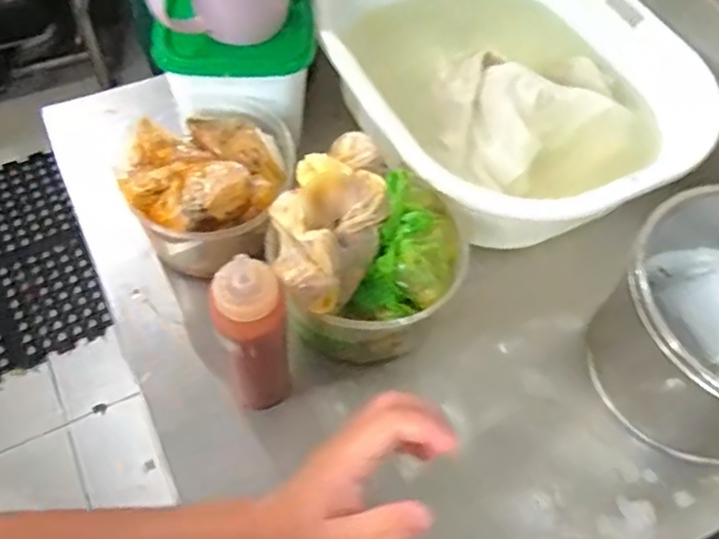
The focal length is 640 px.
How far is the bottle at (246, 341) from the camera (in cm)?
43.9
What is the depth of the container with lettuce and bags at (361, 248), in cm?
48.5
